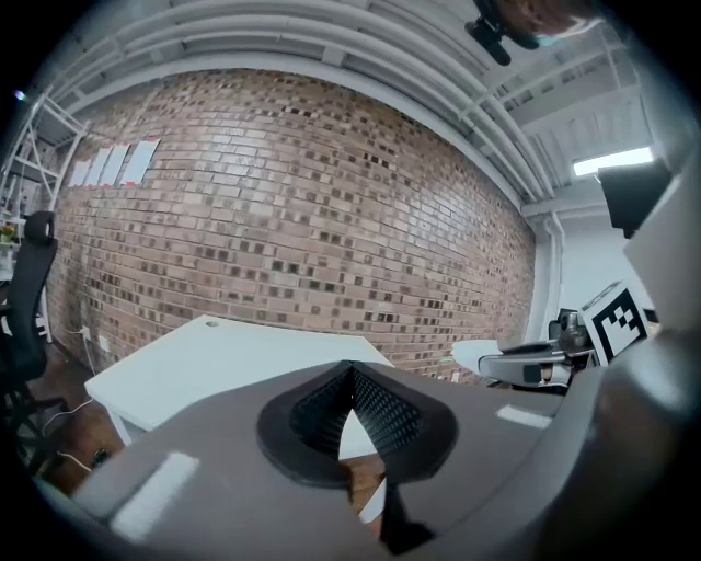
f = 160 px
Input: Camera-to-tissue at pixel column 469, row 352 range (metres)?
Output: The distance between the lens and the tissue at pixel column 469, row 352 is 0.176 m.
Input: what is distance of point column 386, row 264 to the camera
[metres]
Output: Along the camera's viewing axis, point column 386, row 264 is 0.897 m out.
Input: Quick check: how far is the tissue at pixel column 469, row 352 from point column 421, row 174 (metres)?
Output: From the tissue at pixel column 469, row 352 to point column 421, row 174 it is 1.183 m.
